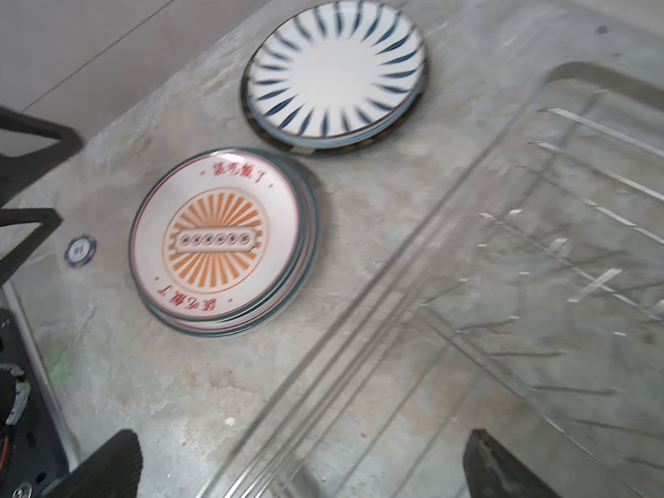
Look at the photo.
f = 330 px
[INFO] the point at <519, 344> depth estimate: 29.9 cm
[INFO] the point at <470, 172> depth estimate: 36.8 cm
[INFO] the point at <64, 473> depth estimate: 27.2 cm
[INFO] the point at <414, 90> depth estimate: 37.4 cm
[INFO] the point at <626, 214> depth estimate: 33.7 cm
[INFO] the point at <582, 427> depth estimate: 27.3 cm
